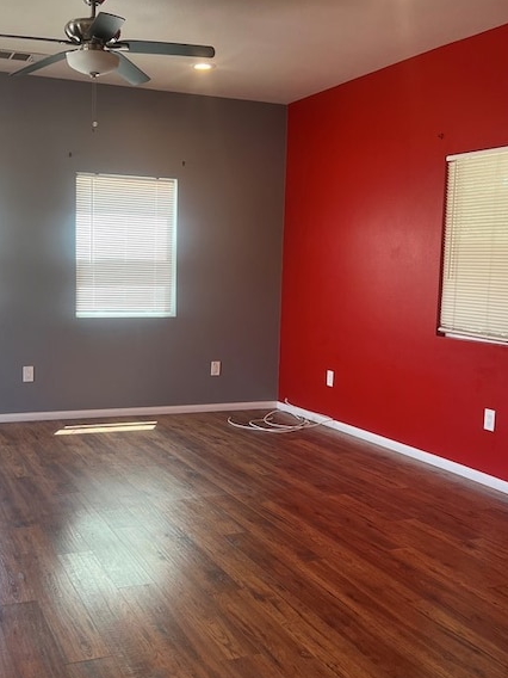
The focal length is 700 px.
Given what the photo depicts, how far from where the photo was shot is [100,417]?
5.57 m

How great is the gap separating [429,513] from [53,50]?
12.1 feet

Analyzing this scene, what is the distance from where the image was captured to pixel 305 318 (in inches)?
232

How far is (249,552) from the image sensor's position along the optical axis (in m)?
3.12

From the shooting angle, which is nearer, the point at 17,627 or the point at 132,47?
the point at 17,627

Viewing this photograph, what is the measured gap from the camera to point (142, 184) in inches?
221

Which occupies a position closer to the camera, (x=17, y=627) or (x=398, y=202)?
(x=17, y=627)

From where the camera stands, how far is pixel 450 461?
4.49m

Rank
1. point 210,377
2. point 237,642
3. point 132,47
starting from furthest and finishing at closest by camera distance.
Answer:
point 210,377, point 132,47, point 237,642

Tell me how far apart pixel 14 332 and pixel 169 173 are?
5.89 feet

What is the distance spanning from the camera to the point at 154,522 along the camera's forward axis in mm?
3418

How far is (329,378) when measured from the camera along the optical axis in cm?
560

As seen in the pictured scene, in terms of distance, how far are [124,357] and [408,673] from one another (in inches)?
151

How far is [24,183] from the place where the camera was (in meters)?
5.17

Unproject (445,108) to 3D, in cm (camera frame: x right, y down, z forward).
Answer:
(119, -144, 440)

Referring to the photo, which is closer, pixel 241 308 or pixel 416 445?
pixel 416 445

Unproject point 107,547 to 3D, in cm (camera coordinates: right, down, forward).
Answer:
(-65, 93, 309)

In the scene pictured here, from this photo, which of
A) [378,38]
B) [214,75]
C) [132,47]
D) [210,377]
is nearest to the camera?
[132,47]

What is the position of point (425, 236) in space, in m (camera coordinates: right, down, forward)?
(1.11, -0.67, 4.61)

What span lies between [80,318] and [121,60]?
2537 millimetres

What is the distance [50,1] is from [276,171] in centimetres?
281

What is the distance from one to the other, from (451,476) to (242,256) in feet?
8.58

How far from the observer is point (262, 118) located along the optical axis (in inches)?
235
